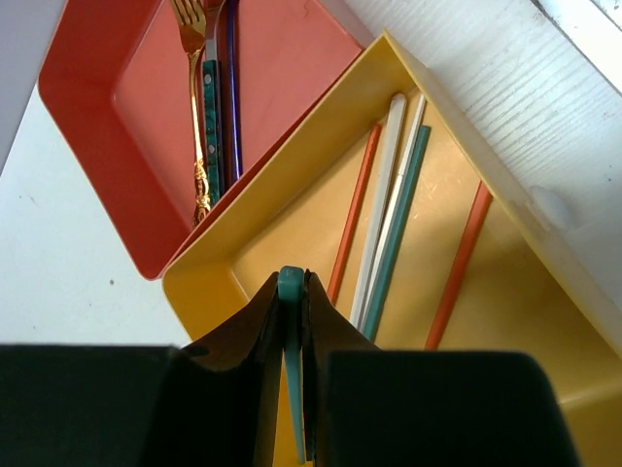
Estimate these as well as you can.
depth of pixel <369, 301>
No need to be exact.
23 centimeters, roughly.

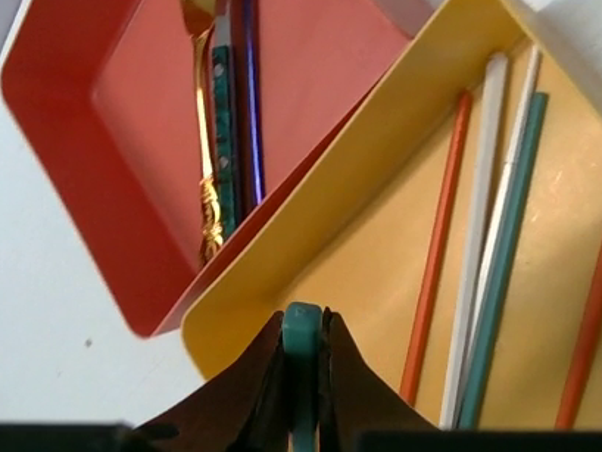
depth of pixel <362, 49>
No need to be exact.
26 centimeters, roughly.

